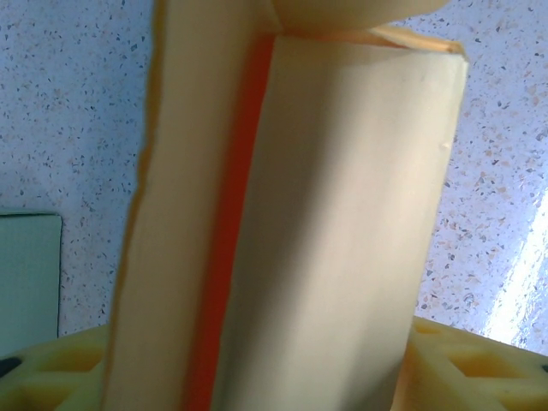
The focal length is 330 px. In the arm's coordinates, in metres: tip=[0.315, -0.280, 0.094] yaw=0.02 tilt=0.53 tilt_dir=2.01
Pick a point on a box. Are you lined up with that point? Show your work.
Box: pixel (342, 214)
Going straight down, the gripper lands at: (278, 327)
Error right in the image ≈ 0.020 m
Error up in the image ≈ 0.032 m
Image right, in the arm's axes = (cos(yaw), sin(yaw)) = (cos(0.02), sin(0.02)) = (1.000, 0.020)
Image up, in the arm's axes = (-sin(yaw), cos(yaw)) = (-0.020, 1.000)
Move = error right * image right + error up * image up = 0.020 * (1.000, 0.020) + 0.032 * (-0.020, 1.000) = (0.019, 0.032) m
Target = tip + move = (0.315, -0.280) + (0.019, 0.032) = (0.334, -0.248) m
Distance to move = sqrt(0.019^2 + 0.032^2) = 0.037 m
Lined up (within 0.02 m)? 0.037 >= 0.02, so no
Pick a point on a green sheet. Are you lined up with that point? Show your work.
Green sheet: pixel (26, 282)
Going straight down, the gripper lands at: (278, 327)
Error right in the image ≈ -0.162 m
Error up in the image ≈ -0.010 m (as if seen from straight overhead; perspective puts the point's pixel above the landing spot)
Image right, in the arm's axes = (cos(yaw), sin(yaw)) = (cos(0.02), sin(0.02)) = (1.000, 0.020)
Image up, in the arm's axes = (-sin(yaw), cos(yaw)) = (-0.020, 1.000)
Move = error right * image right + error up * image up = -0.162 * (1.000, 0.020) + (-0.010) * (-0.020, 1.000) = (-0.162, -0.013) m
Target = tip + move = (0.315, -0.280) + (-0.162, -0.013) = (0.153, -0.293) m
Distance to move = sqrt((-0.162)^2 + (-0.013)^2) = 0.163 m
Lined up (within 0.02 m)? 0.163 >= 0.02, so no
